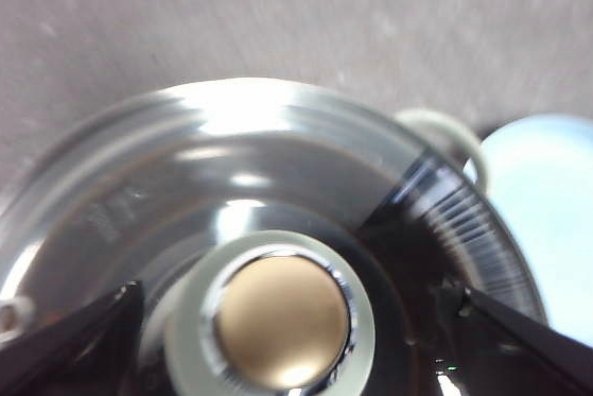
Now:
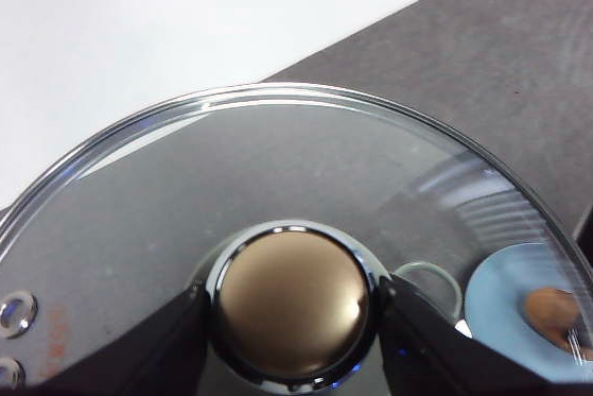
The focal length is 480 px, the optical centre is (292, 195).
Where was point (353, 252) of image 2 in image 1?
moved
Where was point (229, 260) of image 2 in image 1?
moved
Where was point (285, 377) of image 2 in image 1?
moved
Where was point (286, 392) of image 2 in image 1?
moved
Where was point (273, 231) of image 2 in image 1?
moved
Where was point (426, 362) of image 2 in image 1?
on the gripper
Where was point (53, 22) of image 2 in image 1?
out of view
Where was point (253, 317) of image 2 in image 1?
moved
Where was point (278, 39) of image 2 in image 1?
out of view
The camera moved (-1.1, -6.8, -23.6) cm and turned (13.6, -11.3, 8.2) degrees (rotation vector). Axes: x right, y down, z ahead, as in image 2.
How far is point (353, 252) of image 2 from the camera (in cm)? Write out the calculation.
In image 1: it moved, so can't triangulate
Depth ≈ 11.9 cm
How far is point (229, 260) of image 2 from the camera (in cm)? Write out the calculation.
In image 1: it moved, so can't triangulate
Depth ≈ 11.9 cm
